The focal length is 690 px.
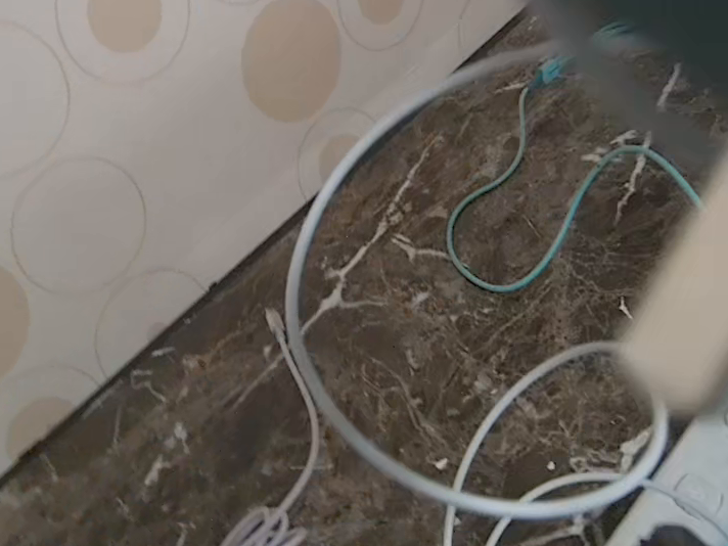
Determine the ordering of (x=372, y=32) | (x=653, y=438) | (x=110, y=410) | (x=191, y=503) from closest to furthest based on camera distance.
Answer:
(x=653, y=438), (x=191, y=503), (x=110, y=410), (x=372, y=32)

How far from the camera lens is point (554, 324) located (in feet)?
1.413

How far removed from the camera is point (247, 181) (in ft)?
1.951

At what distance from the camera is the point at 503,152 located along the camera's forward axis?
0.551 meters

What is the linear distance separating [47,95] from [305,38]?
225 millimetres

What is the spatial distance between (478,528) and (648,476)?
8.4 centimetres

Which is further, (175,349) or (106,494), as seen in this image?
(175,349)

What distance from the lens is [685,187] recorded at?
0.464m

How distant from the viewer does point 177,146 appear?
0.541 meters

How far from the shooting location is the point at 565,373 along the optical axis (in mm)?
407

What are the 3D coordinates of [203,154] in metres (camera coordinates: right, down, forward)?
(-0.136, -0.094, 0.559)

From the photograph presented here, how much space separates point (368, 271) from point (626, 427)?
0.202m

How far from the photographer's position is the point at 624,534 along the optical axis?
1.030ft

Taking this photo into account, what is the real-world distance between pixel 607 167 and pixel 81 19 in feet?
1.279

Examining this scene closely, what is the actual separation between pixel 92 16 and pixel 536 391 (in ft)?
1.232

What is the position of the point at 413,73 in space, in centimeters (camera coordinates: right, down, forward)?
(4.7, -18.8, 67.3)

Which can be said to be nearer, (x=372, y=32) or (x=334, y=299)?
(x=334, y=299)

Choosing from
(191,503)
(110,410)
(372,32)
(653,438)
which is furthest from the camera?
(372,32)

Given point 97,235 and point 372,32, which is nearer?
point 97,235

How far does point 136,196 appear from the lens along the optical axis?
0.534 meters

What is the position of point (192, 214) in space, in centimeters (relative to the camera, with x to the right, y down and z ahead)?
(-14.7, -4.8, 57.1)

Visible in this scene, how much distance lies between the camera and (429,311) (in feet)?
1.537

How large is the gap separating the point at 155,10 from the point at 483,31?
36.3 centimetres
